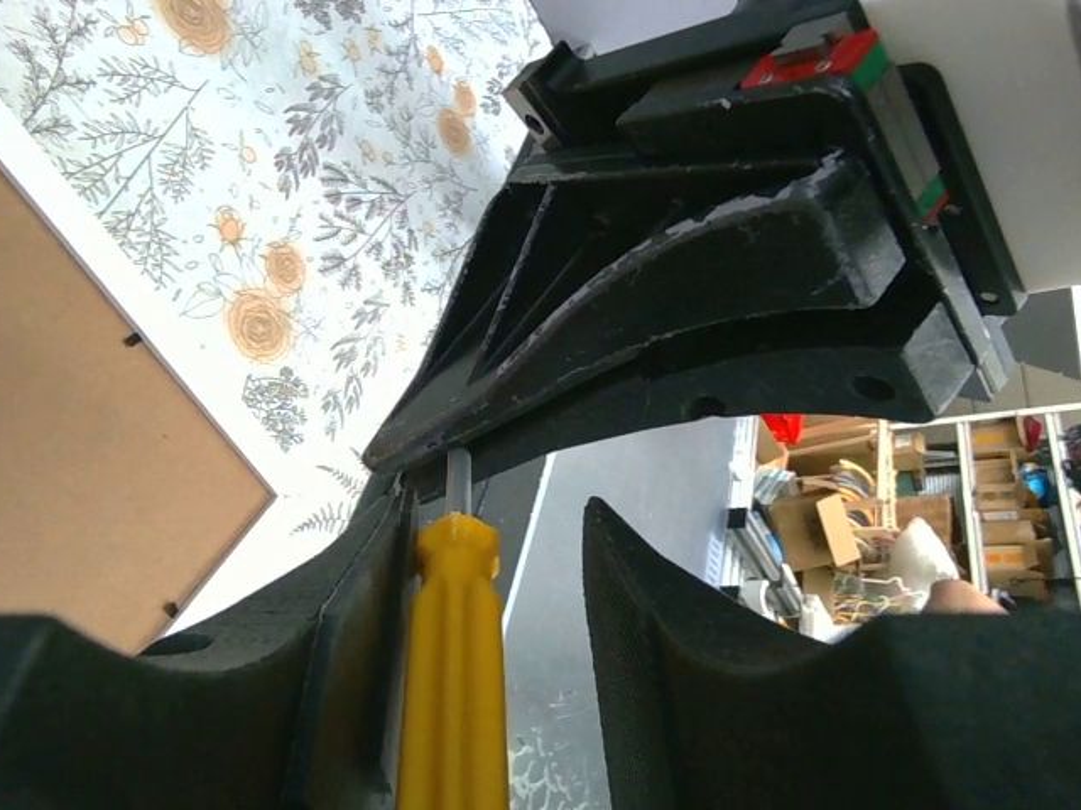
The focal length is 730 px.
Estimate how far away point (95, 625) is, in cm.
28.4
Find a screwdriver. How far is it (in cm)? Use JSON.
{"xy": [456, 734], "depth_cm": 10.2}
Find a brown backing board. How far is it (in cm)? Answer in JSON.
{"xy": [17, 480], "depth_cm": 26.9}
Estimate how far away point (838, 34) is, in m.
0.10
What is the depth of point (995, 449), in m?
3.88
